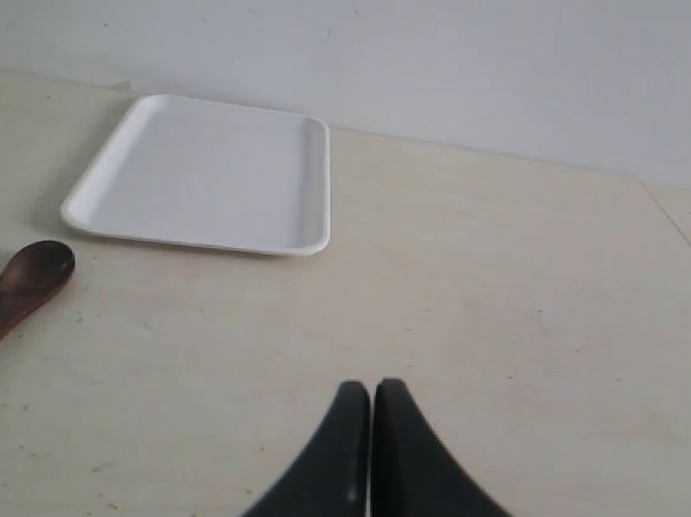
Measured against the claw, the white tray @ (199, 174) lies left.
Measured at the fingertips, my distance to the spoon is 0.332 meters.
The forward distance from the fingertips along the tool axis to the white tray is 0.422 meters.
